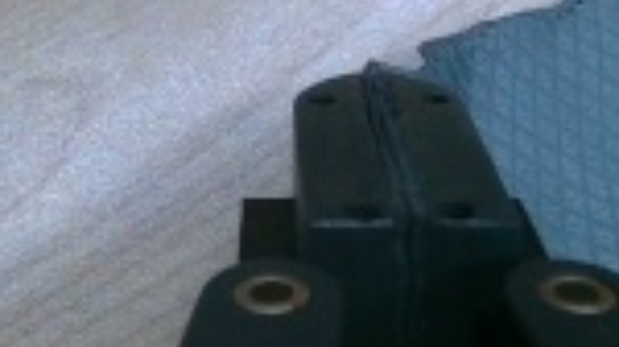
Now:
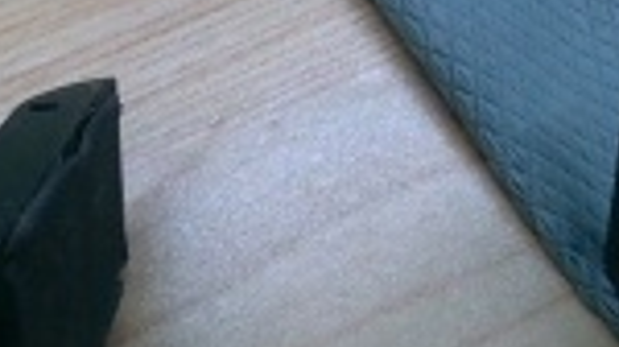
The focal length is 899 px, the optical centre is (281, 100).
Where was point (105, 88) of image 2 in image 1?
on the gripper
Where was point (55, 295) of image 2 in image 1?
on the gripper
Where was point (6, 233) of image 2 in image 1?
on the gripper
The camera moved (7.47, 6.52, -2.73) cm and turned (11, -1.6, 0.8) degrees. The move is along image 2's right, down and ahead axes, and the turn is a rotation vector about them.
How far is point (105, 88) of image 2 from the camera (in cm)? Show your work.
Match in image 1: it moves with the camera, so can't triangulate
Depth by eye ≈ 8.8 cm
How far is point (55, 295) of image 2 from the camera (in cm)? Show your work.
Match in image 1: it moves with the camera, so can't triangulate
Depth by eye ≈ 7.2 cm
